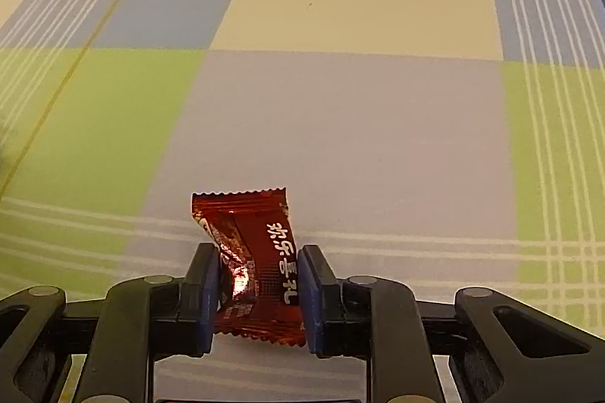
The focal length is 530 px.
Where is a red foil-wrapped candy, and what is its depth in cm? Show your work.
Position in the image: (255, 263)
Edges: (241, 192), (254, 339)
Span in the image = √((254 - 241)² + (339 - 192)²) = 148 px
Actual span ≈ 4.2 cm
Depth = focal length × actual span / span in the image = 530 × 4.2 / 148 = 15.0 cm
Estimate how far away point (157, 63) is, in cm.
26.2
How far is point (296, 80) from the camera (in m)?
0.243
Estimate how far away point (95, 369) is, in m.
0.065
